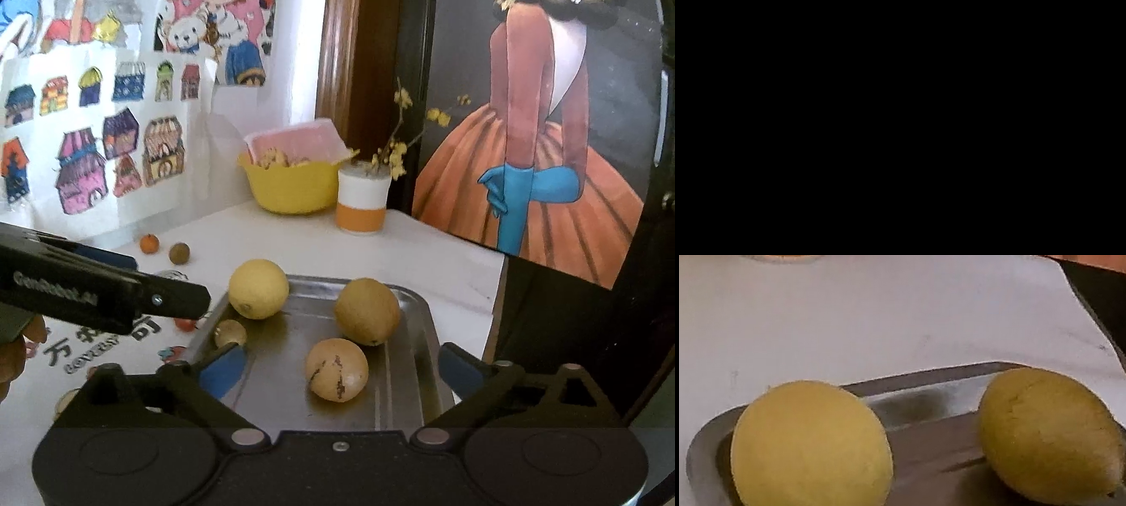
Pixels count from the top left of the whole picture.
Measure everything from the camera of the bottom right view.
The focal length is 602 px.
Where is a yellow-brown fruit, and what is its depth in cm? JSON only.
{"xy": [1050, 437], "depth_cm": 22.3}
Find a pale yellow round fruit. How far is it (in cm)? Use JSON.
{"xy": [812, 461], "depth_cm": 18.8}
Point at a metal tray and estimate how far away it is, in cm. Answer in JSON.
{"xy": [929, 392], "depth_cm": 28.7}
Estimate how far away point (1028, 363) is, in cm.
35.1
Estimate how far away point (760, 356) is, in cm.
30.9
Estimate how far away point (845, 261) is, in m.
0.42
